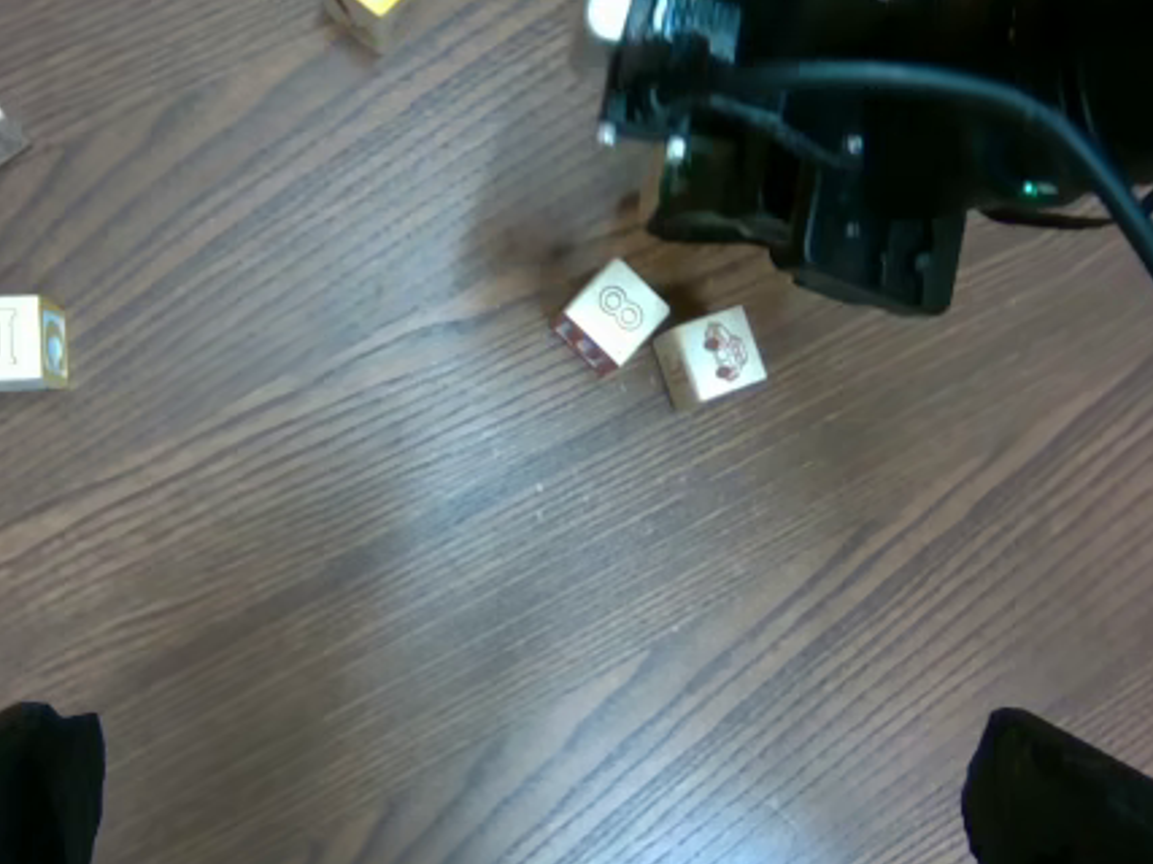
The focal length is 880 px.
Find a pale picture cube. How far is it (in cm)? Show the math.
Location: (6, 338)
Edges: (8, 298), (8, 390)
Apparent size = 390 − 298 = 92 px
Real size ≈ 3.2 cm
Depth = focal length × real size ÷ apparent size = 880 × 3.2 ÷ 92 = 30.6 cm
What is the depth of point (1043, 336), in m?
0.39
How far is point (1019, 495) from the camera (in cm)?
38.3
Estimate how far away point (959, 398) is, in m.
0.38
